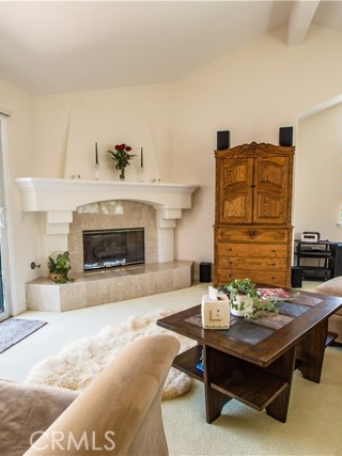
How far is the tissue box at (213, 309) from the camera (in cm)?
161.9
